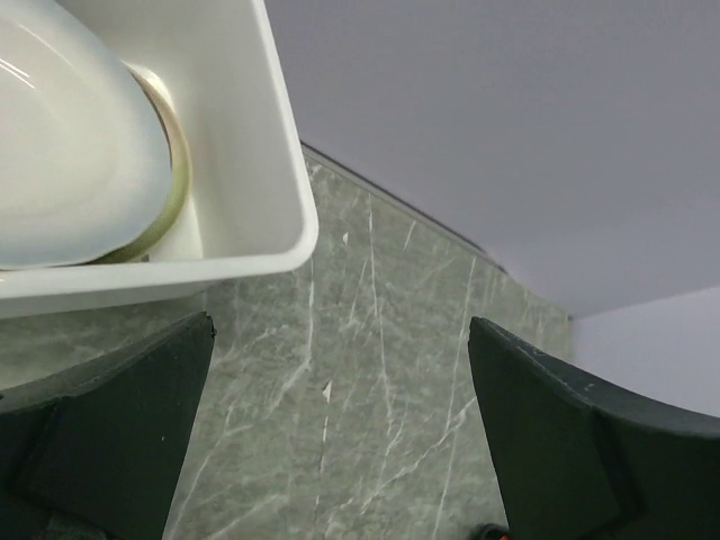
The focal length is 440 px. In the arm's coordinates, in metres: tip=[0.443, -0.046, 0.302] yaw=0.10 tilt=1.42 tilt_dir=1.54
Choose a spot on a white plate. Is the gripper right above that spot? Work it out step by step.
White plate: pixel (86, 179)
Where the gripper would land: (113, 421)
Offset right in the picture ≈ -0.078 m
Offset up in the picture ≈ 0.128 m
Picture right, in the arm's axes = (cos(yaw), sin(yaw)) = (cos(0.10), sin(0.10)) = (0.995, 0.100)
Picture up, in the arm's axes = (-sin(yaw), cos(yaw)) = (-0.100, 0.995)
Move = offset right × picture right + offset up × picture up = -0.078 × (0.995, 0.100) + 0.128 × (-0.100, 0.995) = (-0.090, 0.120) m
New position = tip + move = (0.443, -0.046) + (-0.090, 0.120) = (0.353, 0.074) m
Distance to move = √((-0.090)² + 0.120²) = 0.150 m
Lined up (within 0.02 m)? 0.150 ≥ 0.02, so no
